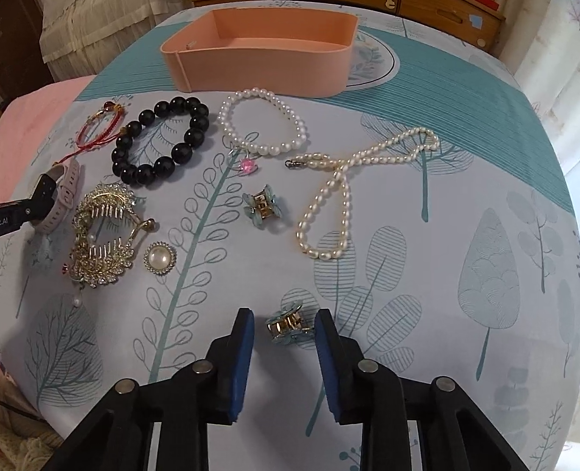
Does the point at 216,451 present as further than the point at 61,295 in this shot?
No

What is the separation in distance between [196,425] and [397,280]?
122 millimetres

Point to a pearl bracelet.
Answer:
[263, 122]

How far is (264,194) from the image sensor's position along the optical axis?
0.14 metres

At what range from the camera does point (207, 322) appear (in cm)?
12.8

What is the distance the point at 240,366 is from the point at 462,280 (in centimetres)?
13.5

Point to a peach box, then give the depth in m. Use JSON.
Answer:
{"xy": [259, 54], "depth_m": 0.165}

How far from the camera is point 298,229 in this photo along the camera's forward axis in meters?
0.15

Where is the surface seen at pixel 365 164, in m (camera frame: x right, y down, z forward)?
(0.051, -0.048, 0.167)

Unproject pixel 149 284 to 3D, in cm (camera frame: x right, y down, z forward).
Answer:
(-8.4, 2.8, 13.8)

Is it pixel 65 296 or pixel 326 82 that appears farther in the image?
pixel 326 82

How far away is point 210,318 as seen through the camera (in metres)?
0.13

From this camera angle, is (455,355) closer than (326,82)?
Yes

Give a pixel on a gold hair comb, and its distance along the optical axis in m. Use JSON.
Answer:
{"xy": [102, 235], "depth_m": 0.153}

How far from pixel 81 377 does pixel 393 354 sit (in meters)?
0.20

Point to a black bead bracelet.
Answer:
(161,141)

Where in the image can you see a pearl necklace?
(339, 184)

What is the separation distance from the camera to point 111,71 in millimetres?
271

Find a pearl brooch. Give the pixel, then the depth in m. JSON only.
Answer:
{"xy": [160, 259], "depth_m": 0.143}

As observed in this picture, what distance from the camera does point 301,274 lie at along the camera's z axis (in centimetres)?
13.7

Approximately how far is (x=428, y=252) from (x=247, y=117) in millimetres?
163

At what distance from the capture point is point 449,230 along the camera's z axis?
0.14 metres

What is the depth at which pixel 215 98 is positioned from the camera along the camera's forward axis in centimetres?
20.4
